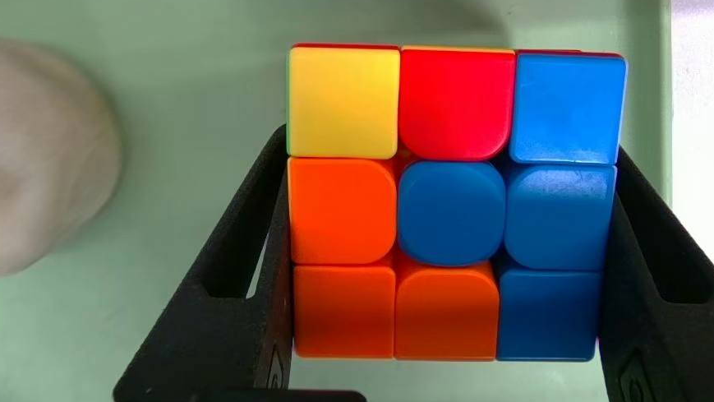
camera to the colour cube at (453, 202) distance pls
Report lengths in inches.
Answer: Estimated at 3.8 inches.
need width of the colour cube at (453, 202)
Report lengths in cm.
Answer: Somewhere near 5.8 centimetres.
